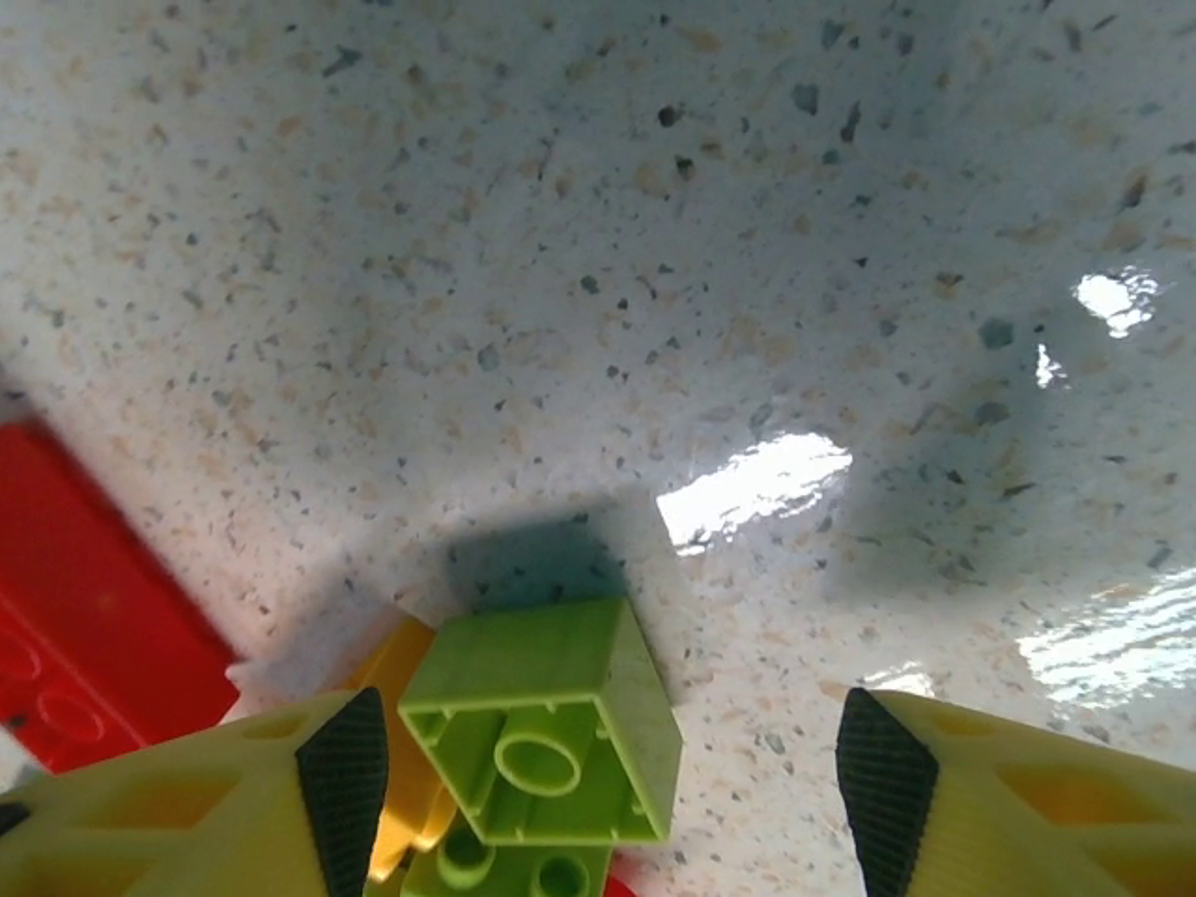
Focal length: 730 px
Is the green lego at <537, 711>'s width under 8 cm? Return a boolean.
True
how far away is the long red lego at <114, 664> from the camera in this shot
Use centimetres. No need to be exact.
12 cm
